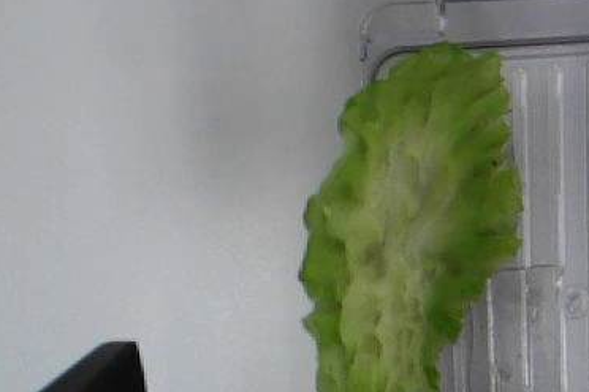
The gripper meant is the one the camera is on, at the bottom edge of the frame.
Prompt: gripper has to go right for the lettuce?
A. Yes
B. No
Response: A. Yes

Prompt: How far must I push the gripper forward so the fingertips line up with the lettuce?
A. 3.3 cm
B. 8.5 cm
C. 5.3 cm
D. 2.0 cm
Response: B. 8.5 cm

